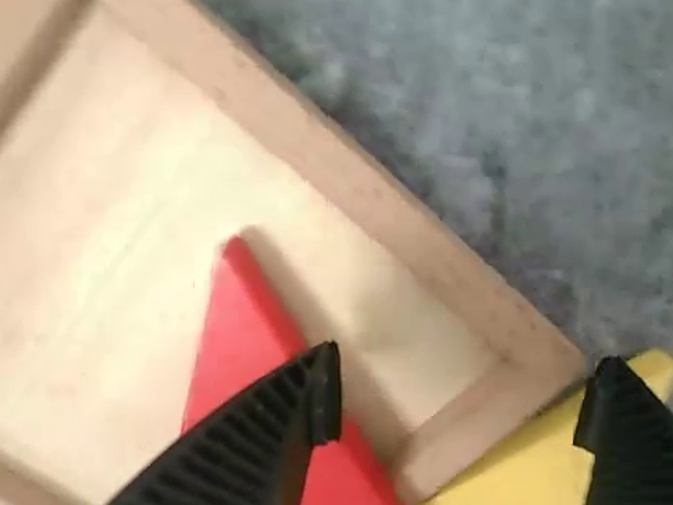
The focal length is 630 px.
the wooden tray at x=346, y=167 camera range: 0.110m
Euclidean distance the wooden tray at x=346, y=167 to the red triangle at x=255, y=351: 0.042m
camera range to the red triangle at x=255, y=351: 0.126m
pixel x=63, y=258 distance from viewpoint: 0.127m
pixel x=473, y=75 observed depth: 0.112m
